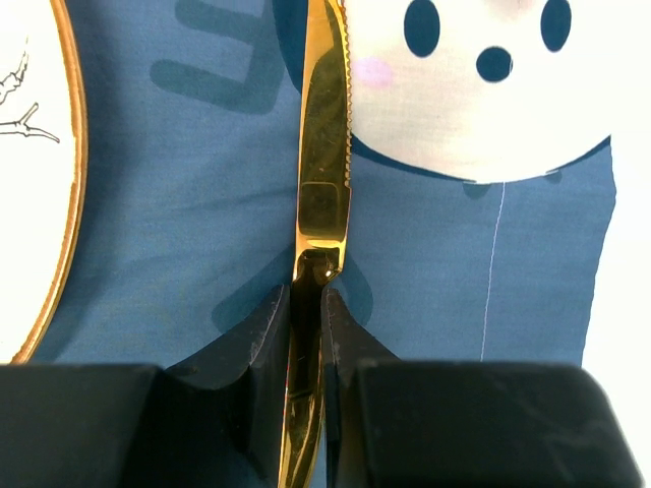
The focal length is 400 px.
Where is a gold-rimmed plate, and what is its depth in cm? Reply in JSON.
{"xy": [44, 131], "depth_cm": 11.3}
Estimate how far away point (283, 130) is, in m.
0.140
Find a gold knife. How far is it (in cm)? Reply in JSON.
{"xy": [323, 146], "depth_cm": 13.5}
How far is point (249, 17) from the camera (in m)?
0.133
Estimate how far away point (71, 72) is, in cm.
10.7
